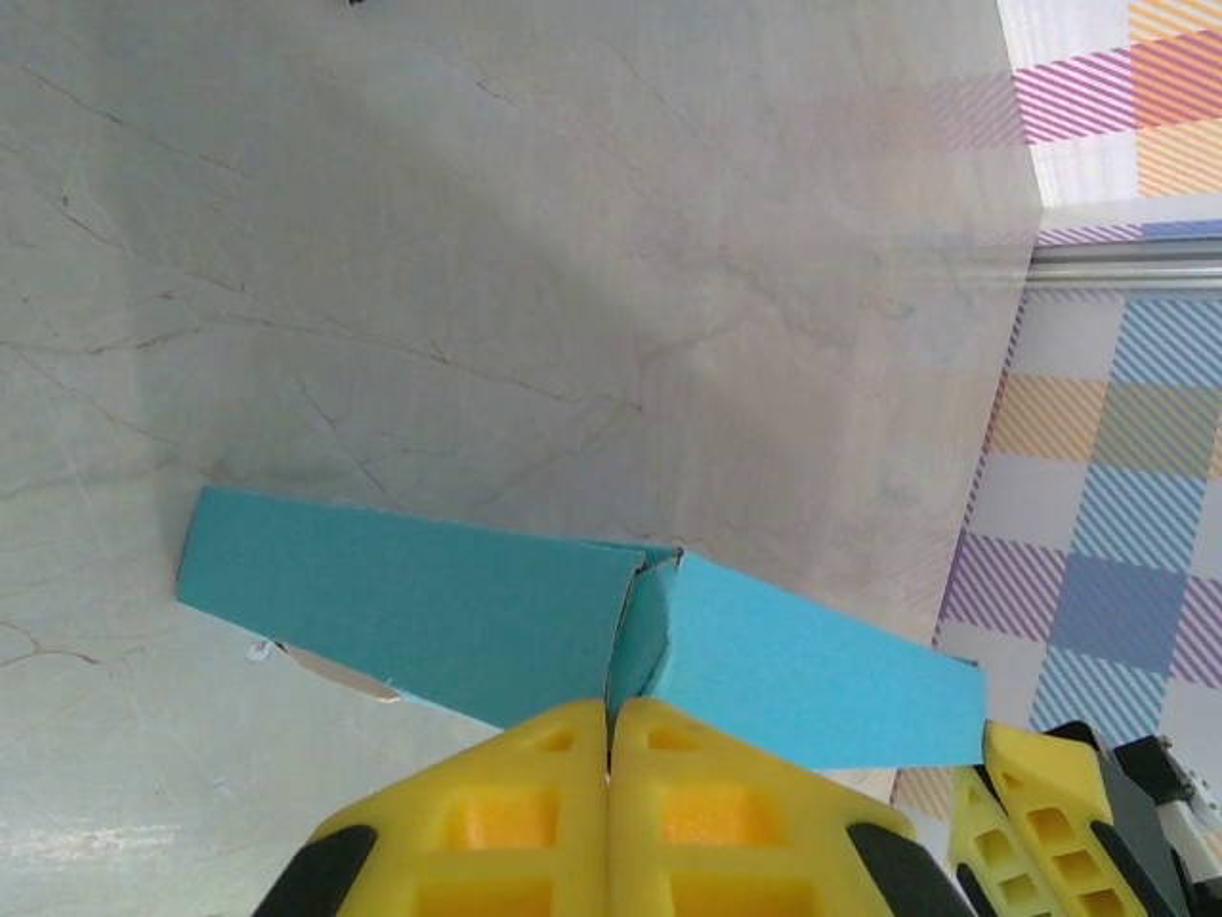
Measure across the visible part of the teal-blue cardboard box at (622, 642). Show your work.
Actual size ~ 22.8 cm
Opposite edges: (180, 583), (985, 691)
Size in pixels = sqrt((985 - 180)**2 + (691 - 583)**2) = 812 px
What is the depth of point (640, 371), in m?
0.292
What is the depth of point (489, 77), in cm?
22.0
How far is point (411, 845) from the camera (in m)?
0.061
